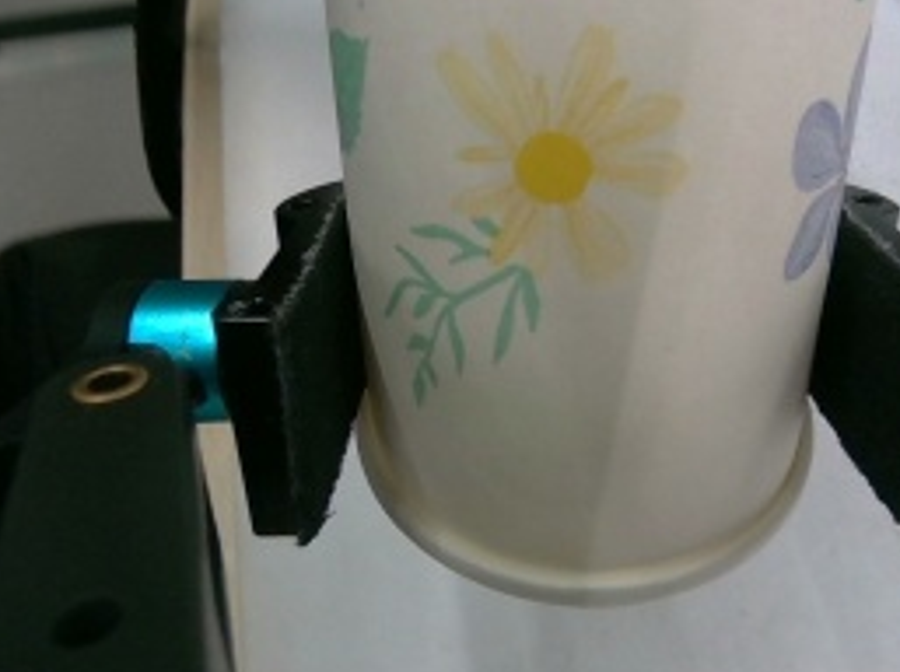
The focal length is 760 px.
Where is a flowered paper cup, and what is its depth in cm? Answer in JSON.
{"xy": [565, 173], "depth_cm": 7.1}
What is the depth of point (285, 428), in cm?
7.8
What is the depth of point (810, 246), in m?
0.082
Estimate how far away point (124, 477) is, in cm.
6.0
